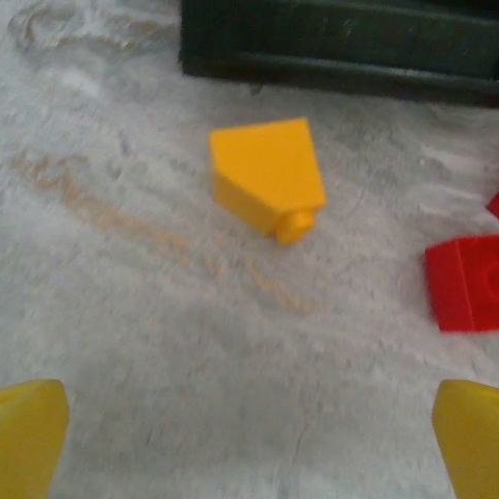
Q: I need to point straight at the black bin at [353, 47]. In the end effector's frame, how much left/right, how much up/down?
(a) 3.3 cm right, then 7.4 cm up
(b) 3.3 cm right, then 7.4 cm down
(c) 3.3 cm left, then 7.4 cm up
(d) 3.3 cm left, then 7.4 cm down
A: a
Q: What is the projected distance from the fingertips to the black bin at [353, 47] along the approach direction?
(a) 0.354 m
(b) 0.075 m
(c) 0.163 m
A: b
